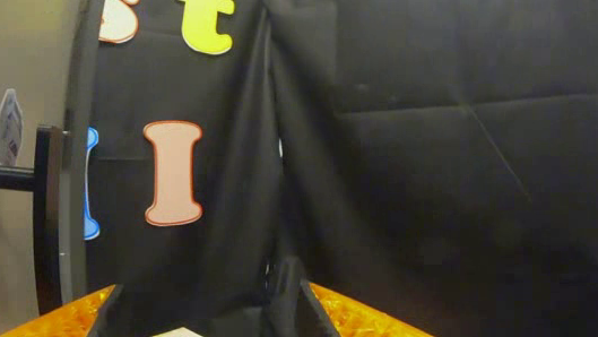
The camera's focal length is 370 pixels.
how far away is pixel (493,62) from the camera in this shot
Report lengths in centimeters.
around 61.6 cm
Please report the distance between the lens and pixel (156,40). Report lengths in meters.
around 0.913 m
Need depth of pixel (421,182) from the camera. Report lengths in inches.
around 28.2 in
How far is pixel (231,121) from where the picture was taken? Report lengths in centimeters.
around 106.2 cm
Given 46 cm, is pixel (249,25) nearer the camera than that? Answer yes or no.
no
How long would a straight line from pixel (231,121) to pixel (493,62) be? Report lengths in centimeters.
around 75.0 cm
